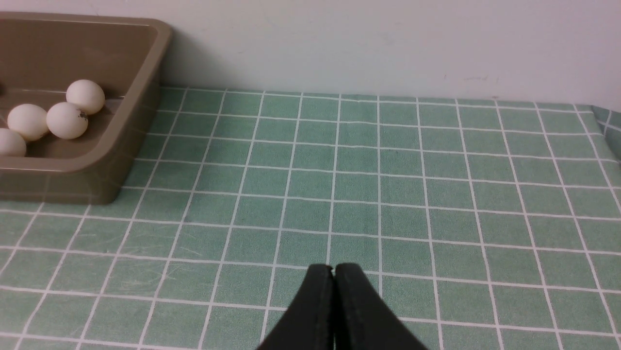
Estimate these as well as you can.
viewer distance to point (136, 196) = 45.4 centimeters
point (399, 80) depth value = 54.3 centimeters
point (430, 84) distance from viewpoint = 54.5 centimeters
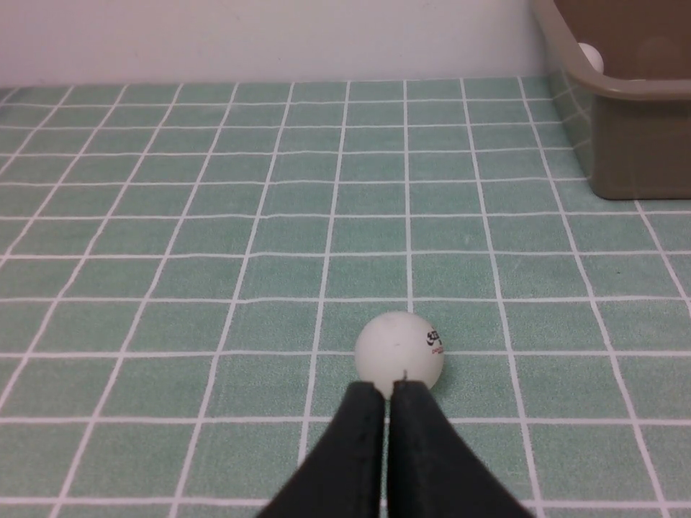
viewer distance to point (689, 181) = 36.8 centimeters
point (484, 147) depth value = 44.5 centimeters
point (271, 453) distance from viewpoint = 26.5 centimeters
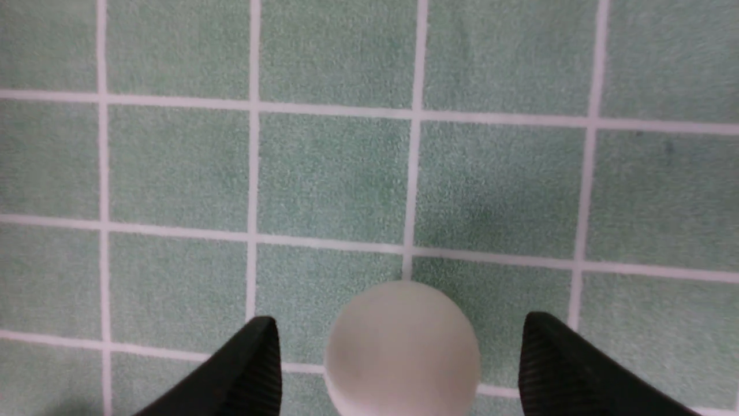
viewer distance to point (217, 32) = 15.5 centimeters
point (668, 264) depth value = 14.5 centimeters
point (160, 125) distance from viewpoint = 16.0 centimeters
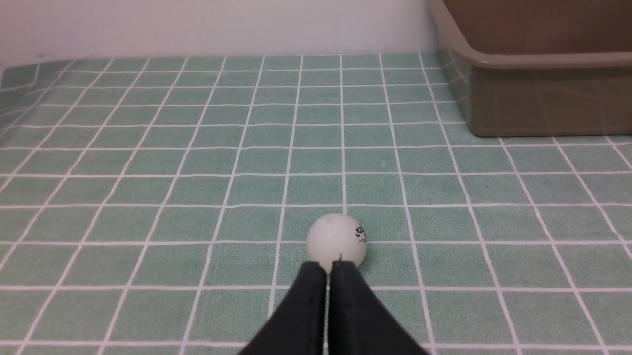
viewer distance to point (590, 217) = 31.4 centimeters
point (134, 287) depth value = 28.0 centimeters
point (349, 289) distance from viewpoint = 9.7 centimeters
